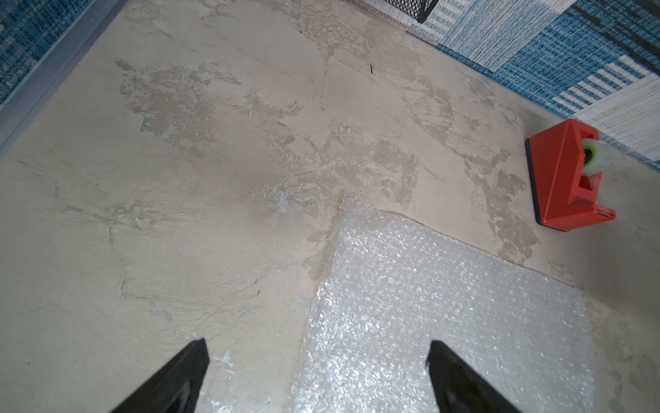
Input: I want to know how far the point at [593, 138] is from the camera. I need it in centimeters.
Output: Maybe 37.9 cm.
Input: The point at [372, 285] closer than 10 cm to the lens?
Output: no
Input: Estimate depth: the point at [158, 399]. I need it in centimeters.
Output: About 6.5 cm from the camera.
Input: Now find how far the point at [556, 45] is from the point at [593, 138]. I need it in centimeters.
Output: Around 17.1 cm, point to point.
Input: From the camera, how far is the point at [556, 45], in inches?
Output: Around 16.6 in.
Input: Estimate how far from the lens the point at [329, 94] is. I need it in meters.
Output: 0.309 m.
